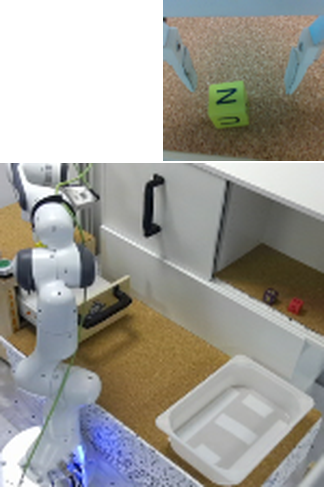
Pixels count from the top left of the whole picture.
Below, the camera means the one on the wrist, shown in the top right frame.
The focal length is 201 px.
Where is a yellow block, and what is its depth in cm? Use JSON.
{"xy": [228, 104], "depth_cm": 19.0}
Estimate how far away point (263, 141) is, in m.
0.200
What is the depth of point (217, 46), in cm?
27.8
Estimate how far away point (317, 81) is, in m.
0.226
